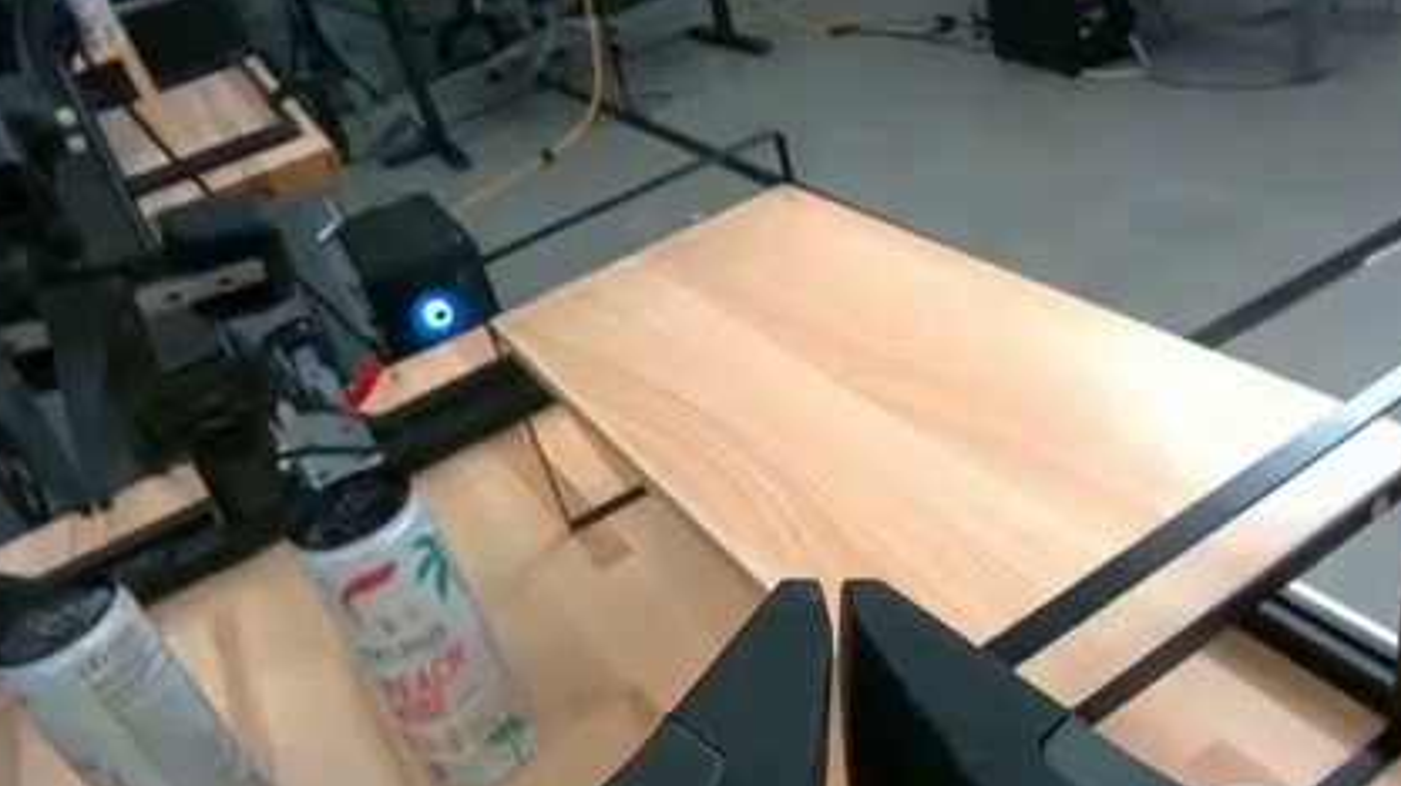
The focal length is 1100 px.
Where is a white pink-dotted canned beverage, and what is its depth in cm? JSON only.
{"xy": [367, 539], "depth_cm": 40.6}
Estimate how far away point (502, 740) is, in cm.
45.6
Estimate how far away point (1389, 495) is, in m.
0.313
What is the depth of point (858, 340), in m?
0.394
